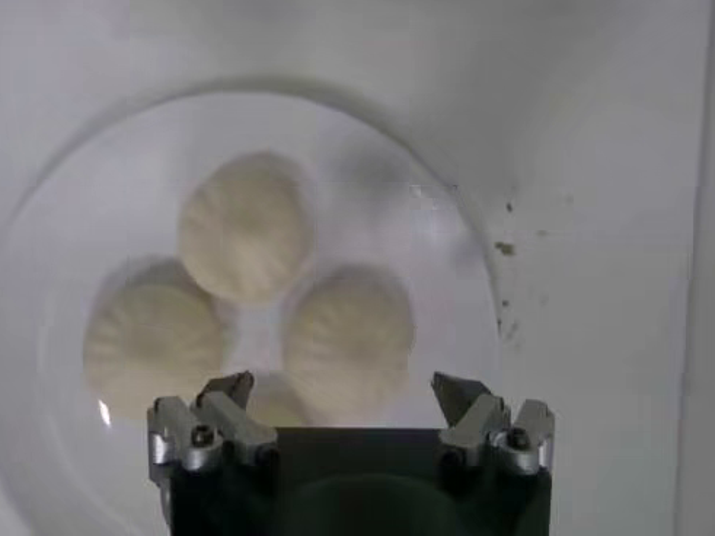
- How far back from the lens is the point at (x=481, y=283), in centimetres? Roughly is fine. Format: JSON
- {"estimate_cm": 32}
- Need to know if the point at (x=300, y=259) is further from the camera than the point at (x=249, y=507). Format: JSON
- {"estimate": true}
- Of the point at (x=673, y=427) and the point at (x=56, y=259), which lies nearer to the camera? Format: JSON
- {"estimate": "point at (x=56, y=259)"}
